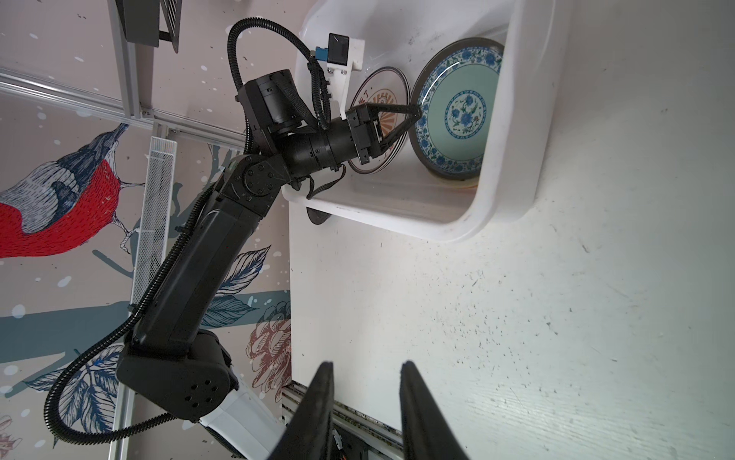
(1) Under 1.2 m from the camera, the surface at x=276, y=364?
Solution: Yes
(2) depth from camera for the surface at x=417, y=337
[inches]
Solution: It's about 15.8 in away.
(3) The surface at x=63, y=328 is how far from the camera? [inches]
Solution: It's roughly 21.9 in from the lens.
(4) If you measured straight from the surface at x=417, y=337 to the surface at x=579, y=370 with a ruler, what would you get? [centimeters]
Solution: Best guess: 20.1 cm.
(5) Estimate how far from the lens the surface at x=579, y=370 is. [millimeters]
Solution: 248 mm.
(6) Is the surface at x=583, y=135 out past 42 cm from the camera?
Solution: No
